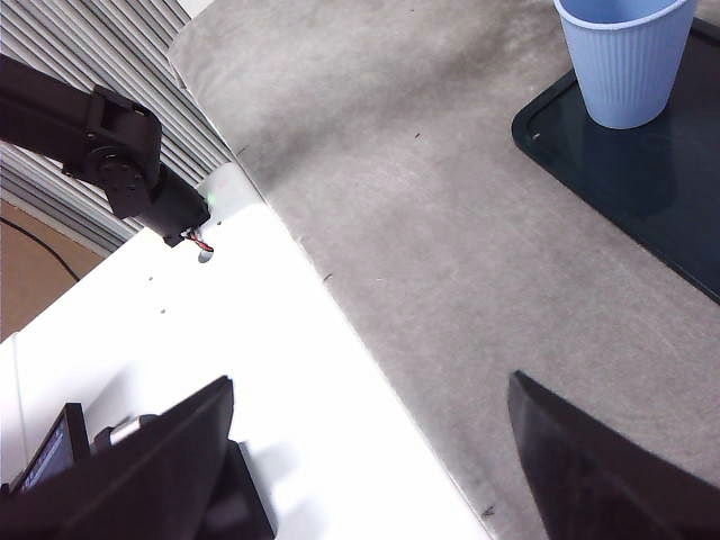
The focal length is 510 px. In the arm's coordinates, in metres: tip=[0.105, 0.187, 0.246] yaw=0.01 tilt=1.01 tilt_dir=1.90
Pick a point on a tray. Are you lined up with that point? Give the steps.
Tray: at (641, 180)
Going straight down, the gripper lands at: (541, 511)
Offset right in the picture ≈ 0.105 m
Offset up in the picture ≈ 0.204 m
Picture right, in the arm's axes = (cos(yaw), sin(yaw)) = (cos(0.01), sin(0.01)) = (1.000, 0.010)
Picture up, in the arm's axes = (-sin(yaw), cos(yaw)) = (-0.010, 1.000)
Move = offset right × picture right + offset up × picture up = 0.105 × (1.000, 0.010) + 0.204 × (-0.010, 1.000) = (0.103, 0.205) m
Goal = tip + move = (0.105, 0.187) + (0.103, 0.205) = (0.208, 0.392) m
Length of the move = √(0.103² + 0.205²) = 0.229 m
Lined up (within 0.02 m)? 0.229 ≥ 0.02, so no
